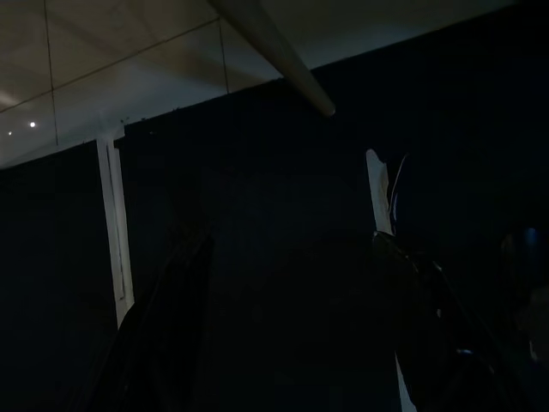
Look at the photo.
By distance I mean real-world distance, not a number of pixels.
- the spot at pixel (536, 249) → the spot at pixel (144, 168) length: 658 mm
- the spot at pixel (353, 229) → the spot at pixel (26, 100) length: 825 mm
- the spot at pixel (357, 45) → the spot at pixel (431, 147) length: 209 mm
- which farther the spot at pixel (431, 147) vs the spot at pixel (26, 100): The spot at pixel (26, 100)
- camera range to the spot at pixel (357, 45): 567 mm
- estimated depth of the spot at pixel (206, 209): 629 mm
- depth order the spot at pixel (144, 168) vs the spot at pixel (536, 249) - farther: The spot at pixel (144, 168)
- sensor-to-spot at pixel (353, 229) distance: 535 mm
